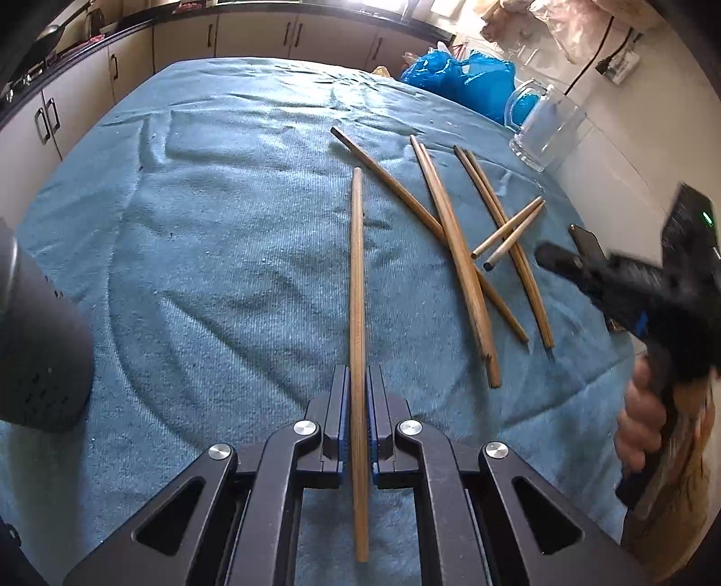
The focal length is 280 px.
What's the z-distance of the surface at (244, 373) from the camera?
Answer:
4.6 in.
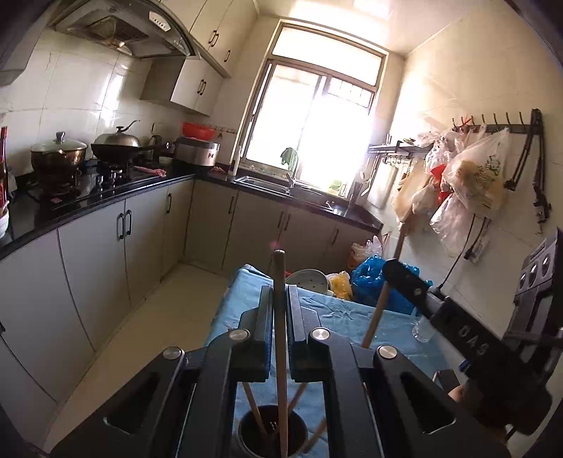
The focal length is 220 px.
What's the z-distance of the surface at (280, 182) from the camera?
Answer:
76.8 in.
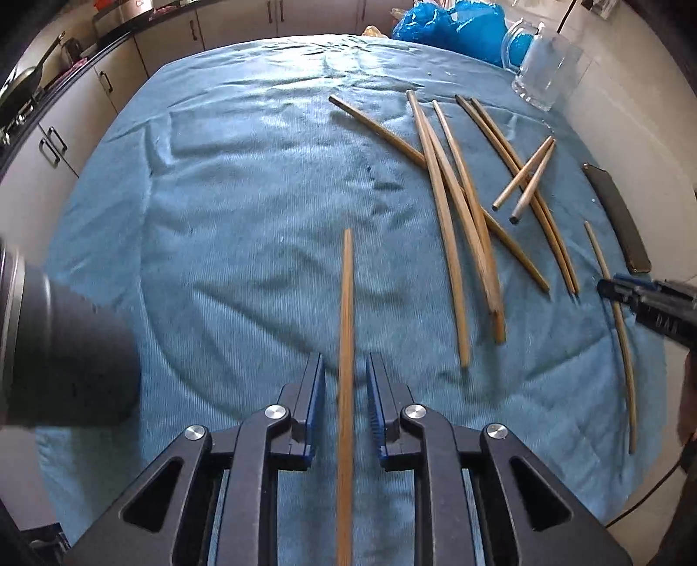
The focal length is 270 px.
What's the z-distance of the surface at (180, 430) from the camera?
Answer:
4.3 in.
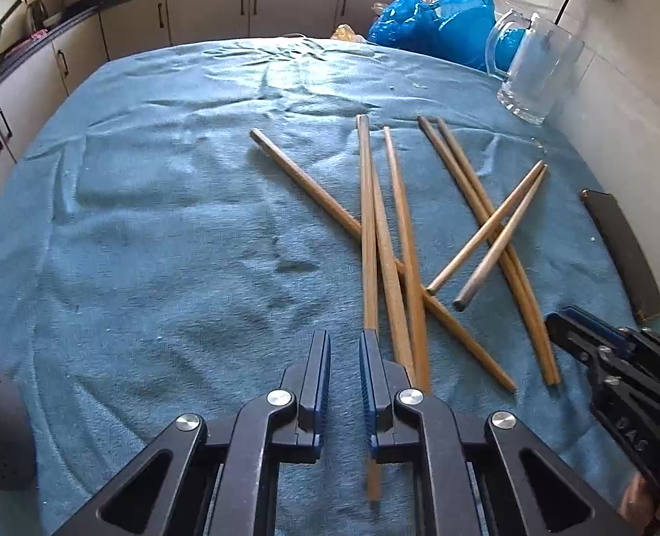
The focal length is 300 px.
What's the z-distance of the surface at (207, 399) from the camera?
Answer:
4.6 in.
